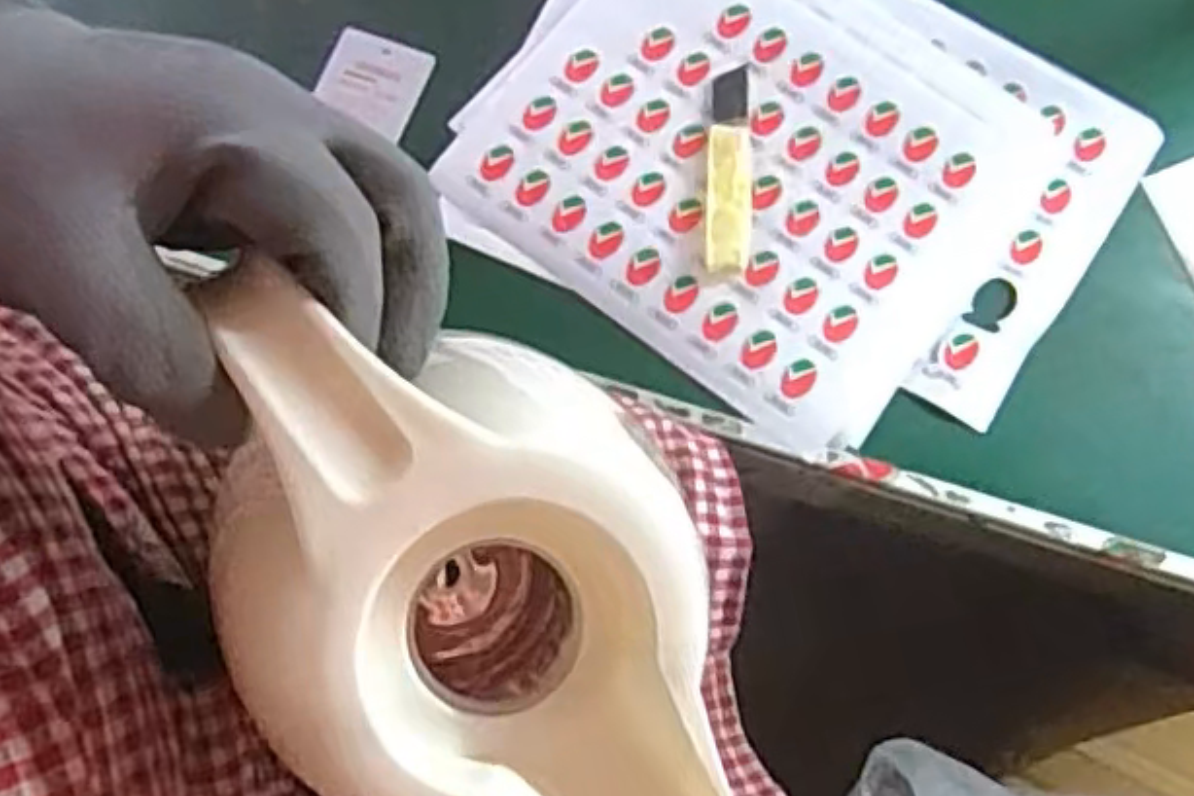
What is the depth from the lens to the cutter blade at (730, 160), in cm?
52.0
